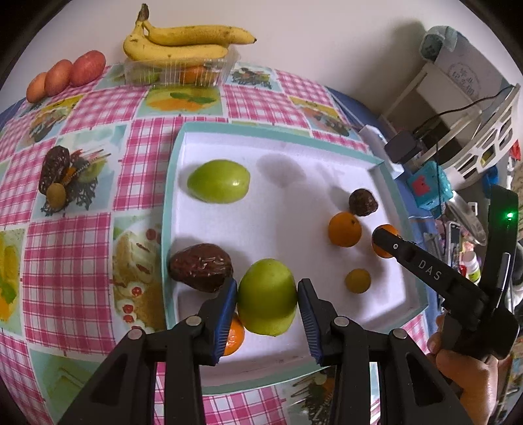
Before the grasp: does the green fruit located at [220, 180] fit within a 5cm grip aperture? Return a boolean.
true
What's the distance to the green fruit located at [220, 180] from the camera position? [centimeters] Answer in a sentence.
Looking through the camera, the green fruit located at [220, 180] is about 14.9cm away.
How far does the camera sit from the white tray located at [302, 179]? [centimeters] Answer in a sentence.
The distance from the camera to the white tray located at [302, 179] is 22.2cm.
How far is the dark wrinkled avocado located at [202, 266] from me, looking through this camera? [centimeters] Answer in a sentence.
The z-distance from the camera to the dark wrinkled avocado located at [202, 266] is 12.5cm.
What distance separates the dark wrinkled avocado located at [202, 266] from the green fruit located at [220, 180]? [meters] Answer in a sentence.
Going straight from the dark wrinkled avocado located at [202, 266] to the green fruit located at [220, 180] covers 0.067m.
